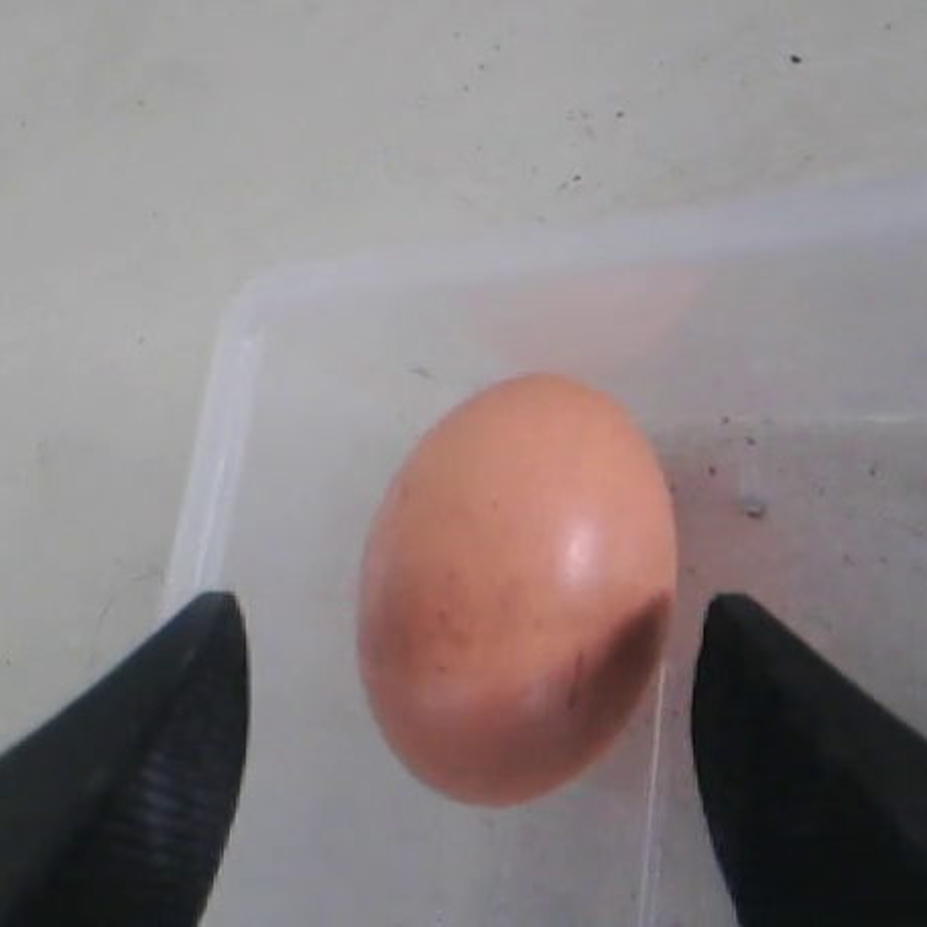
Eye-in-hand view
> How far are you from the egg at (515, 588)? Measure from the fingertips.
~1.0 centimeters
